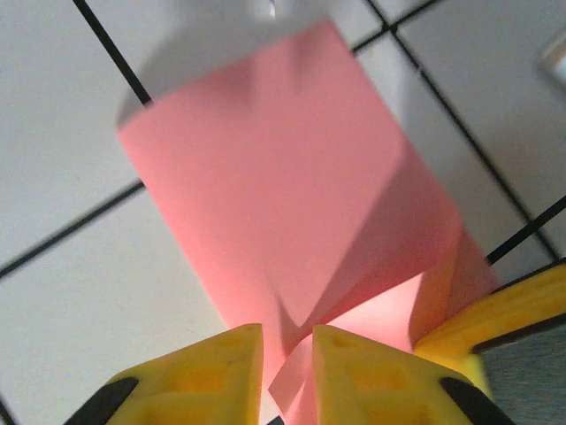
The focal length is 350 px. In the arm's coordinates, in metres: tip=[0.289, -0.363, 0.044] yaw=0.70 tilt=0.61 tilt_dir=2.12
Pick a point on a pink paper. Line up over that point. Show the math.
Pink paper: at (302, 205)
Spot straight below the gripper: (276, 320)
Error right in the picture ≈ 0.010 m
Error up in the picture ≈ 0.043 m
Picture right, in the arm's axes = (cos(yaw), sin(yaw)) = (cos(0.70), sin(0.70)) = (0.765, 0.644)
Picture up, in the arm's axes = (-sin(yaw), cos(yaw)) = (-0.644, 0.765)
Move = error right × picture right + error up × picture up = 0.010 × (0.765, 0.644) + 0.043 × (-0.644, 0.765) = (-0.020, 0.039) m
New position = tip + move = (0.289, -0.363) + (-0.020, 0.039) = (0.269, -0.324) m
Length of the move = √((-0.020)² + 0.039²) = 0.044 m
Lined up before moving (within 0.02 m)? 0.044 ≥ 0.02, so no
